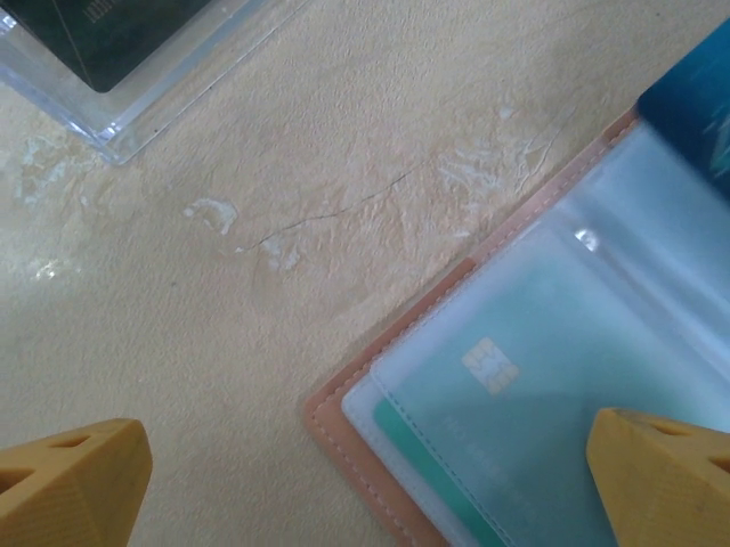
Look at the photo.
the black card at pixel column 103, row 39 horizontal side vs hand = left
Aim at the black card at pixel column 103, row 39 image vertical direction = up
